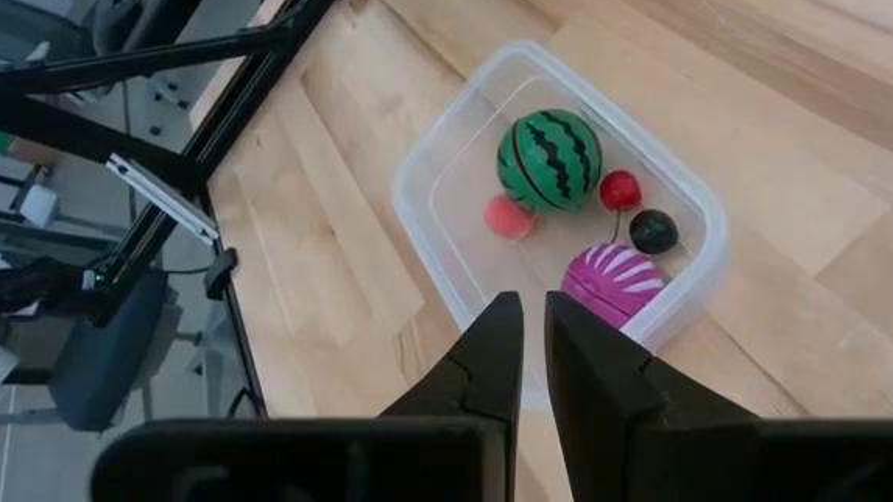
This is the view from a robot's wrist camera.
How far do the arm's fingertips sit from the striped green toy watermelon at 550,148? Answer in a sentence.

The striped green toy watermelon at 550,148 sits 178 millimeters from the gripper's fingertips.

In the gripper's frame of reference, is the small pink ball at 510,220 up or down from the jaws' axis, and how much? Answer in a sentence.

The gripper's vertical error to the small pink ball at 510,220, expressed in its own frame, is 55 millimeters down.

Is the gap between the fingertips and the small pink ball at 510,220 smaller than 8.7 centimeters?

no

